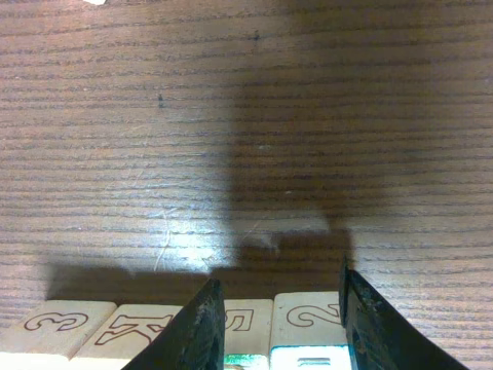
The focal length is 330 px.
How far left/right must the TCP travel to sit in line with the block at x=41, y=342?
Estimate: 7.4 centimetres left.

